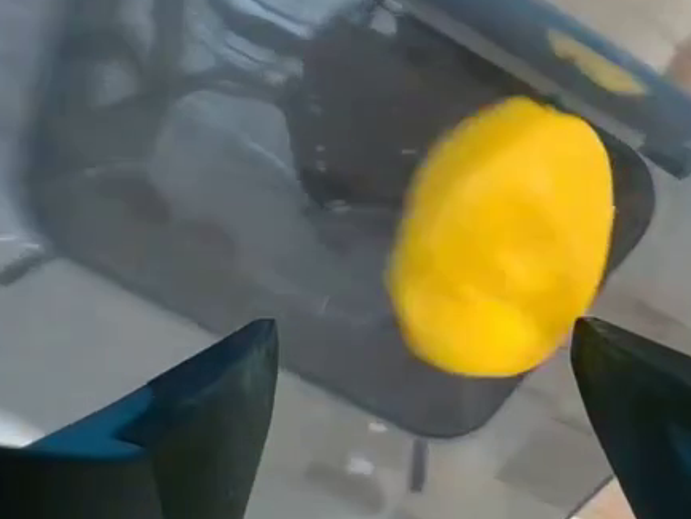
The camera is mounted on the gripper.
Input: How far is the yellow lemon at [506, 259] from me, looking through this camera? Reply in plain English.
Output: It's roughly 10.4cm from the lens.
Input: the spot at [688, 182] or the spot at [578, 178] nearer to camera
Reply in plain English.
Output: It looks like the spot at [578, 178] is nearer.
Input: What is the depth value of the spot at [321, 200]? Reply in plain English.
Output: Looks like 15.6cm.
Input: How far off is the yellow lemon at [506, 259] from the spot at [688, 182]? Reply in plain English.
Output: Just about 7.3cm.
Input: Identify the one closer to the camera: the spot at [446, 400] or the spot at [329, 146]. Reply in plain English.
Output: The spot at [329, 146], by the look of it.
